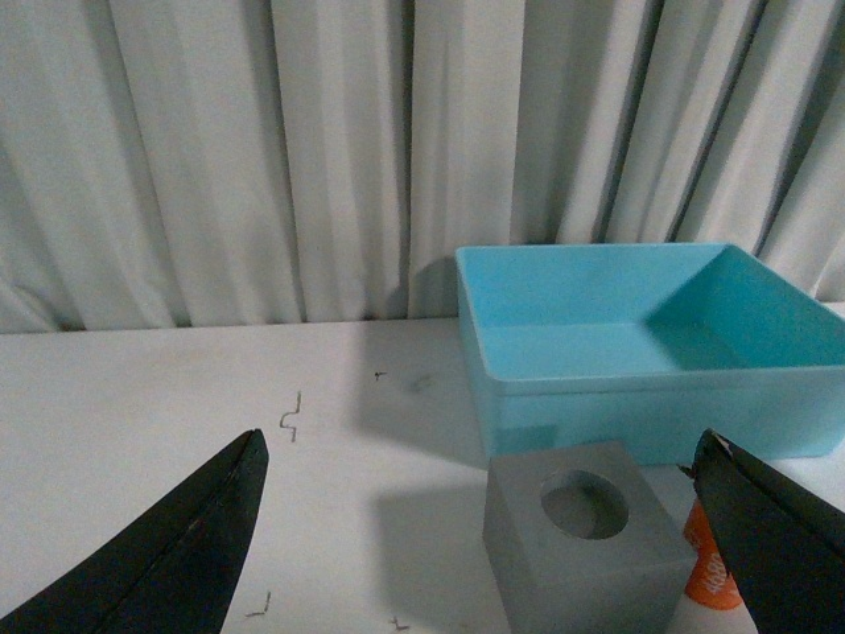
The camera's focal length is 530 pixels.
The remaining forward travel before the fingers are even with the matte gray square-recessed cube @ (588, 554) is 4 in.
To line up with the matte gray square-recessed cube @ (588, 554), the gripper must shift right.
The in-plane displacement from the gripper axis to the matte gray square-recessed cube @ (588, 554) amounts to 3 in right and 7 in down.
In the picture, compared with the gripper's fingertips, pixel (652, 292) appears higher.
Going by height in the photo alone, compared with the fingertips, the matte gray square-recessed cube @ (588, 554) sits lower.
